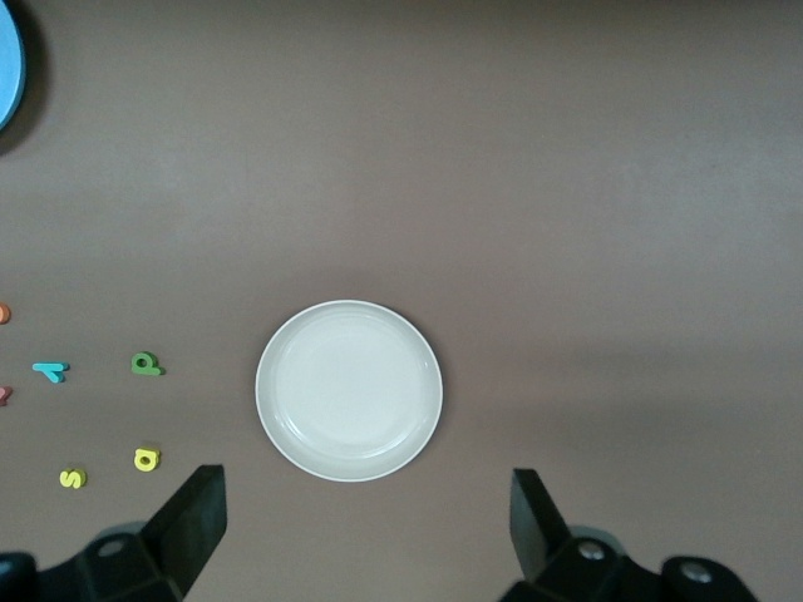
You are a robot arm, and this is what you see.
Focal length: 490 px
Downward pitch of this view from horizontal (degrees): 84 degrees
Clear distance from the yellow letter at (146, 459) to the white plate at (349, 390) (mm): 135 mm
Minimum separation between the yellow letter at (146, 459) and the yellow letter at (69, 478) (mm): 62 mm
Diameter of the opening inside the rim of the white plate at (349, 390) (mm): 187 mm
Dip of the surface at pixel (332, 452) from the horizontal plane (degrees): 16 degrees
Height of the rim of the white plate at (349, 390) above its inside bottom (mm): 18 mm
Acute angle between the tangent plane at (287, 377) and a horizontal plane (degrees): 14 degrees
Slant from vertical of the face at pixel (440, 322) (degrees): 90 degrees
